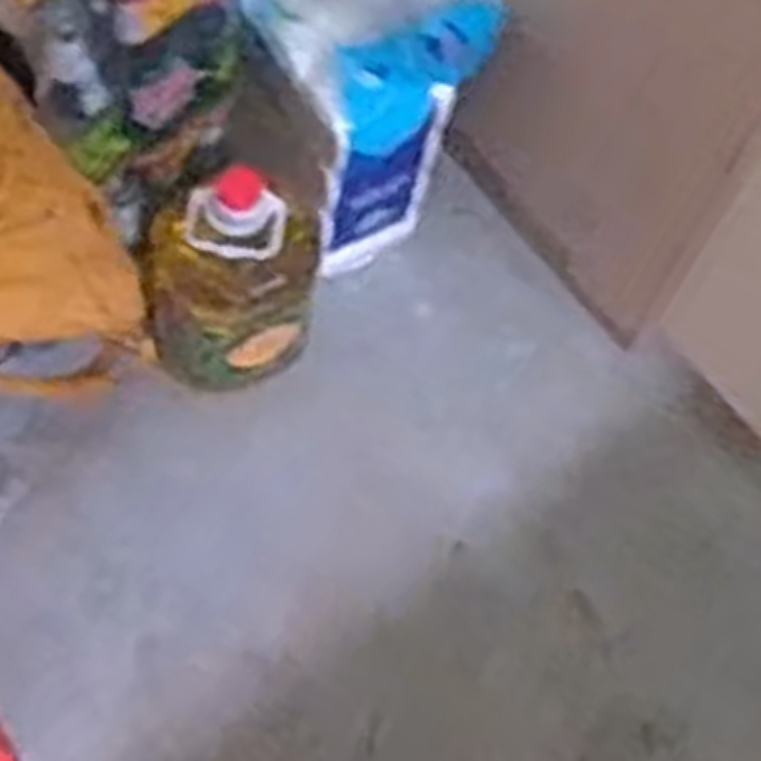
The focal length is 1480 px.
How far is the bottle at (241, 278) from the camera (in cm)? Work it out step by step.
Edges: (230, 164), (230, 390)
True size ≈ 22.4 cm
Size in pixels = 390 − 164 = 226 px
Distance = focal length × true size ÷ size in pixels = 1480 × 22.4 ÷ 226 = 146.7 cm
